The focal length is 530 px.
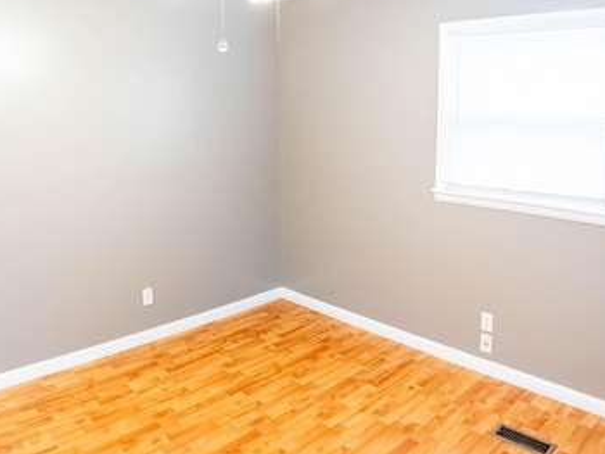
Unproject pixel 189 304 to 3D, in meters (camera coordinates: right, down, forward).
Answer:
(-0.85, 0.56, 4.00)

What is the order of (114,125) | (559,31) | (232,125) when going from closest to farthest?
(559,31), (114,125), (232,125)

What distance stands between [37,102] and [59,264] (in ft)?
3.30

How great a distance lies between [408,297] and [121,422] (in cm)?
196

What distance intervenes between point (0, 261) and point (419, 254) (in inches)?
102

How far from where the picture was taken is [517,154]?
10.2ft

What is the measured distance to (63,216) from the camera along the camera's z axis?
322cm

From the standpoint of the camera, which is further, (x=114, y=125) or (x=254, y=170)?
(x=254, y=170)

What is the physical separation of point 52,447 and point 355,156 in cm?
255

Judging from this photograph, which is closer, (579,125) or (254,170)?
(579,125)

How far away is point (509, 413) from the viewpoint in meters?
3.07

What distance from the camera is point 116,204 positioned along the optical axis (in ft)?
11.3

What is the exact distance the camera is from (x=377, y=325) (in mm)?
3987

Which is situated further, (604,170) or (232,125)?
(232,125)

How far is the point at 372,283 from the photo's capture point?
3961 millimetres

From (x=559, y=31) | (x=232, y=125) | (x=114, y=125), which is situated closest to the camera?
(x=559, y=31)

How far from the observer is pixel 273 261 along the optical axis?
14.9 feet

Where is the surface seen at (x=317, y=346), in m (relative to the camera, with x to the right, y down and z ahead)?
(0.09, 0.80, 3.80)

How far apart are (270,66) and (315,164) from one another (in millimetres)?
868

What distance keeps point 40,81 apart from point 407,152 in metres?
2.34

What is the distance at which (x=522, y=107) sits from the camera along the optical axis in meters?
3.04

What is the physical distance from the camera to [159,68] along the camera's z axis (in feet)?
11.4

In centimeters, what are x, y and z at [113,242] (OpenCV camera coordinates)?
(-126, 9, 348)
